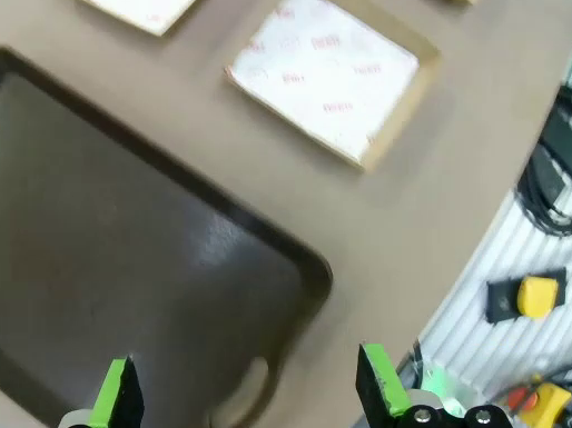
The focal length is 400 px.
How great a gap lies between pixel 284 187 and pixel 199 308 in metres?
0.125

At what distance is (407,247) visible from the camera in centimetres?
34.6

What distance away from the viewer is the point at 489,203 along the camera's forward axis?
35.2 cm

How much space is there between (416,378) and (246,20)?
474 millimetres

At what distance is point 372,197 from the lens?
0.342 m

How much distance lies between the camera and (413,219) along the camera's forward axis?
0.346 meters

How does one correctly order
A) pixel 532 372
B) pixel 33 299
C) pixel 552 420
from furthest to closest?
pixel 532 372
pixel 552 420
pixel 33 299

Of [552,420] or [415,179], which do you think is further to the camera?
[552,420]

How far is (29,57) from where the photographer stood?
1.023ft

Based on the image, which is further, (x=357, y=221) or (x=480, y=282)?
(x=480, y=282)

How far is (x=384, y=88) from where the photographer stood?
34.1cm

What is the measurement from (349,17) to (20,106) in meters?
0.316

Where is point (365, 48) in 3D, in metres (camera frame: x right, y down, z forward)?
(0.073, -0.149, 0.338)

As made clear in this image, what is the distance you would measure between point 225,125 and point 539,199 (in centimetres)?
45.0

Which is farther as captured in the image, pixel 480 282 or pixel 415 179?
pixel 480 282

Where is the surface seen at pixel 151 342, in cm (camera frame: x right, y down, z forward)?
(-11.7, 11.3, 32.7)

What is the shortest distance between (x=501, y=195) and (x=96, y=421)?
37.7 cm

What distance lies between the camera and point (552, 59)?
35.6 centimetres

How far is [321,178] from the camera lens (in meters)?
0.338

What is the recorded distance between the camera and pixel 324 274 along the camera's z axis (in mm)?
318

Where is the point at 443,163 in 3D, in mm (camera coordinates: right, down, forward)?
(144, -46, 347)

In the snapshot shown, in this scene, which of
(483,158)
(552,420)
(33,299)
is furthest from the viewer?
(552,420)

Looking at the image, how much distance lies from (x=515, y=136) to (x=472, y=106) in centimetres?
5.7
